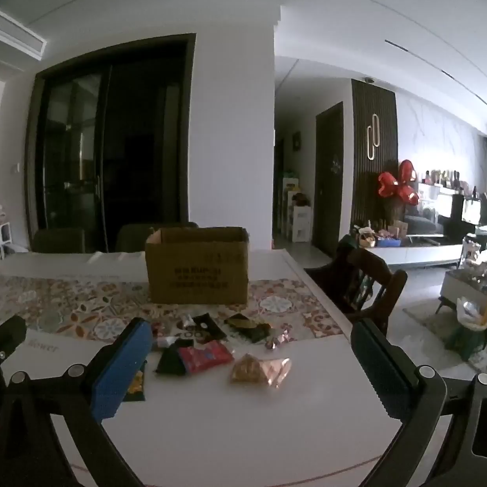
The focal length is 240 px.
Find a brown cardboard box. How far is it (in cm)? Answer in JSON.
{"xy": [199, 266], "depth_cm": 51.1}
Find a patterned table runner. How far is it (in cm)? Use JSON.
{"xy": [87, 309], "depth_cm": 47.3}
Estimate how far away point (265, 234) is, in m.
1.75
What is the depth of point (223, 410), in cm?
26.5
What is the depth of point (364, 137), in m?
2.34
